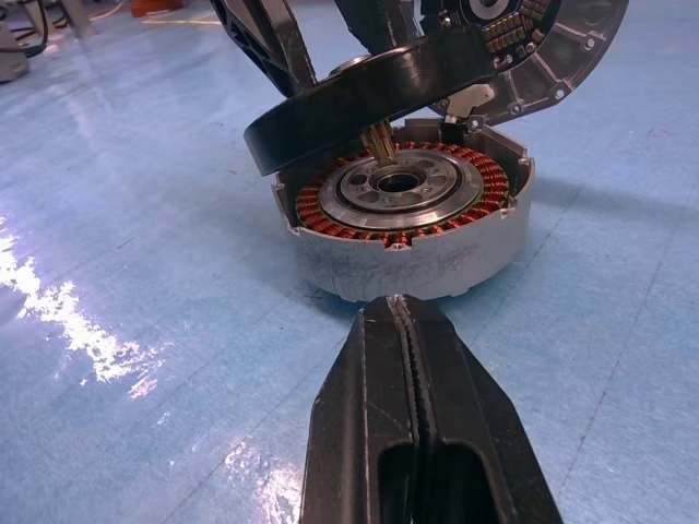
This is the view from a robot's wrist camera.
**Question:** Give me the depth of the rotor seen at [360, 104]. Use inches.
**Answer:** 4.5

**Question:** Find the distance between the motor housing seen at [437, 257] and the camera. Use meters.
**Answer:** 0.131

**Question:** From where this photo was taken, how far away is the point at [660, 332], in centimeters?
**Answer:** 13.1

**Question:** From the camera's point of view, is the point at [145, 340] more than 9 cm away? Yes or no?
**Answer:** yes

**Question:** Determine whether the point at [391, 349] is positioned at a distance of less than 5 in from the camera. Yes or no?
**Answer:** yes

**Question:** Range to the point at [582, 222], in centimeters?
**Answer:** 17.6

